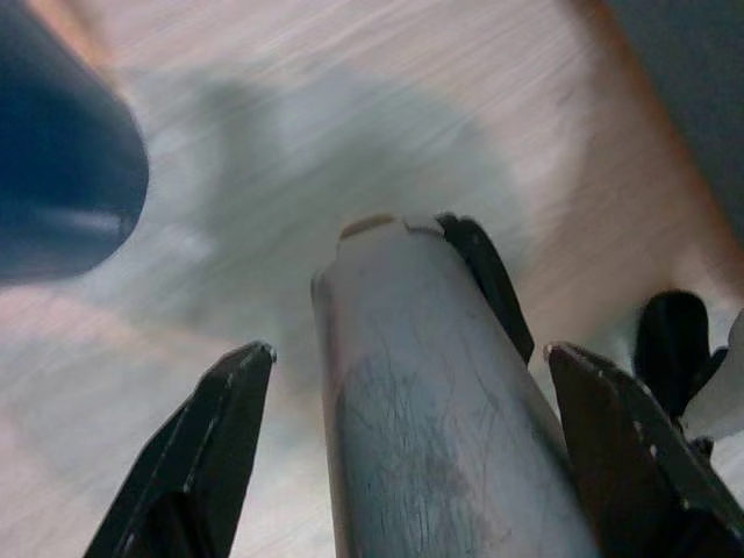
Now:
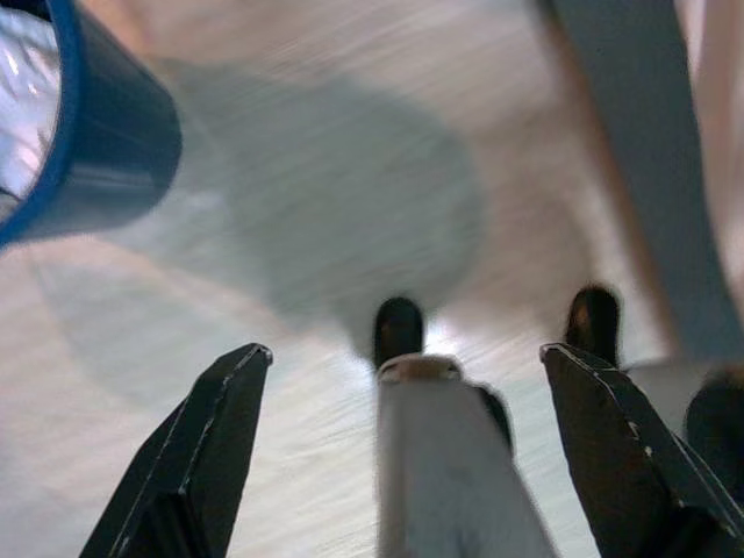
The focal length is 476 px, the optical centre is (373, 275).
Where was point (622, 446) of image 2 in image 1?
on the gripper
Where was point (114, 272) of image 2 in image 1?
[73, 334]
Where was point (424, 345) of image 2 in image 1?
hidden
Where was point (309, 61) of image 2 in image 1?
[294, 56]
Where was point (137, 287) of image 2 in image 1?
[103, 351]
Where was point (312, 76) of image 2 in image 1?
[298, 73]
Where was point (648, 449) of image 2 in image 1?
on the gripper
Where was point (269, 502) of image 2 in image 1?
out of view
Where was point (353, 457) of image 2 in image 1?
hidden
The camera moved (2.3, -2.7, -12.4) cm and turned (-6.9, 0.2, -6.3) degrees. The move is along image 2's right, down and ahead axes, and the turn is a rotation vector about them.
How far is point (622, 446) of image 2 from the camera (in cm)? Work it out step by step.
Match in image 1: it moves with the camera, so can't triangulate
Estimated depth ≈ 7.8 cm
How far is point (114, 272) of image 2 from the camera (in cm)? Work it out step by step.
Match in image 1: (73, 334)
Lens distortion: small
Without the rotation = (73, 334) rotated by (6.9, -0.2, 6.3) degrees = (70, 243)
Parallax in x = 70 − 114 = -44 px
Pixels from centre = 70 − 373 = -303 px
Depth = (focal length × move right − pixels from centre × move ahead) ÷ parallax = (476 × 2.3 − (-303) × (-12.4)) ÷ (-44) = (1094.8 − 3757.2) ÷ (-44) = -2662.4 ÷ (-44) = 60.5 cm
